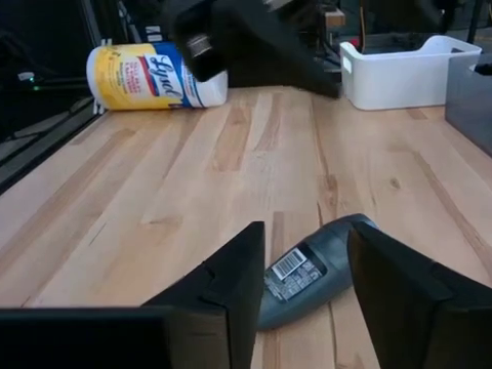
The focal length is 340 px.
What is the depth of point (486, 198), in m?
0.32
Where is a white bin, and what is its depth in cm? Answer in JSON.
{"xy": [396, 80], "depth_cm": 51.0}
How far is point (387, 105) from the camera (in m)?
0.53
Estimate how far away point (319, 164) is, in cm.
39.7
